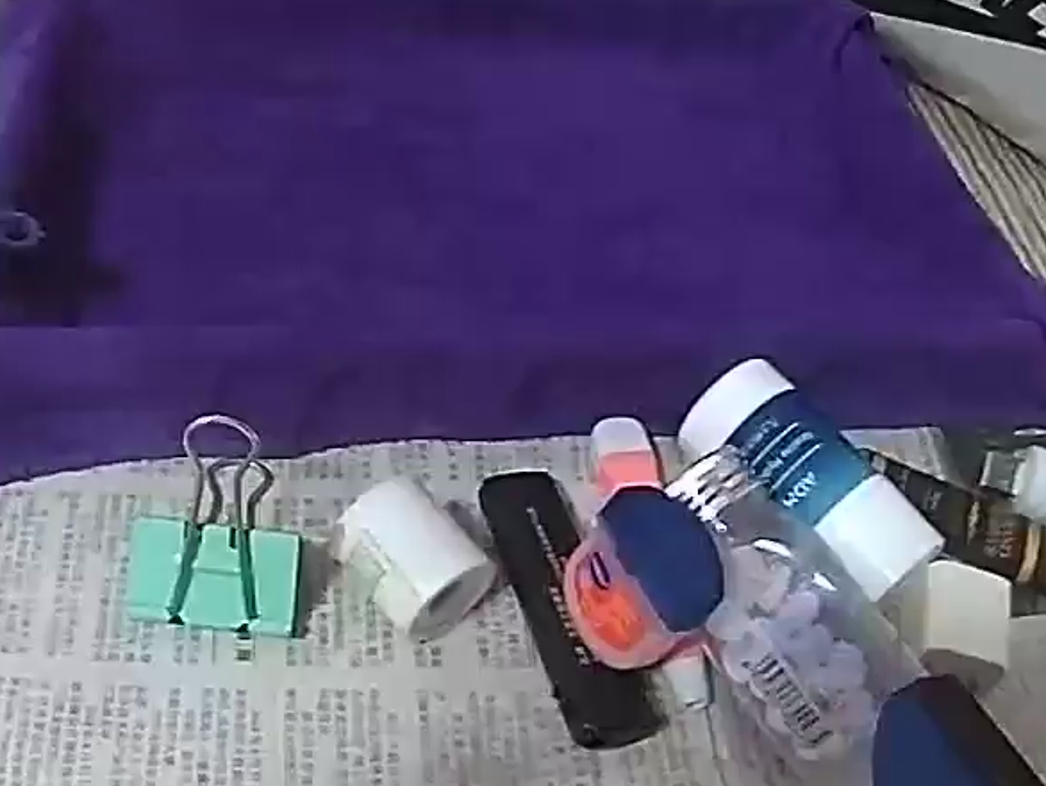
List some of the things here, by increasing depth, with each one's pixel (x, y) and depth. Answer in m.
1. clear plastic bottle: [802, 647]; 0.244 m
2. green binder clip: [213, 567]; 0.265 m
3. white plastic bottle: [786, 445]; 0.281 m
4. black marker: [531, 520]; 0.286 m

